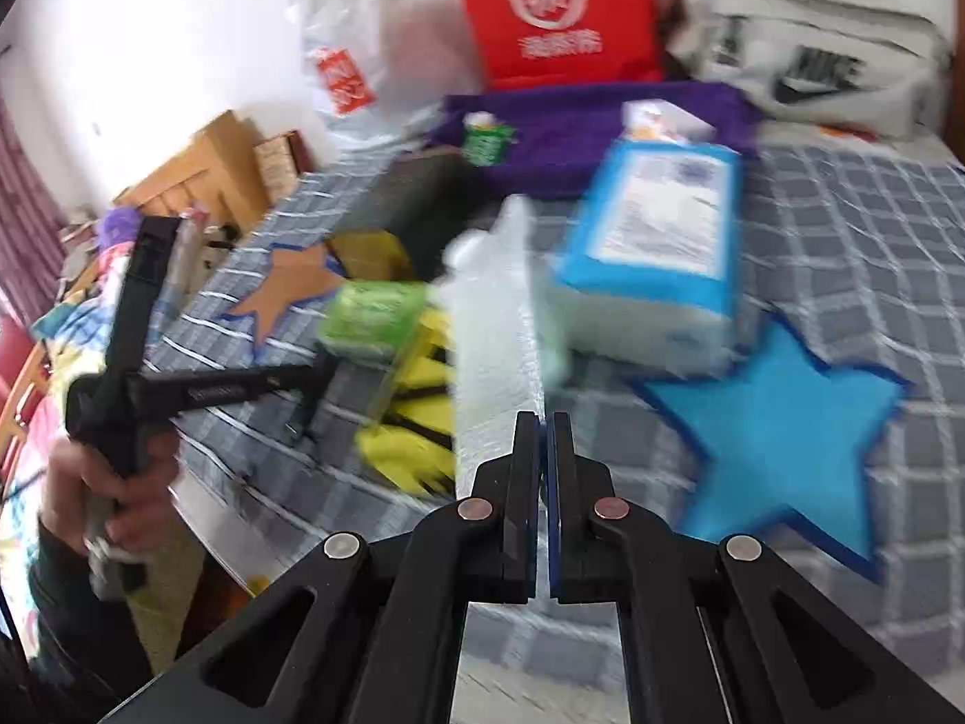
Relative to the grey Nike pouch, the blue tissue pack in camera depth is closer.
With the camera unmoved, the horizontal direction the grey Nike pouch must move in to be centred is left.
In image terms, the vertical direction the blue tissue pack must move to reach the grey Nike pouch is up.
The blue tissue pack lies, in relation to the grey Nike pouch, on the left side of it in the image.
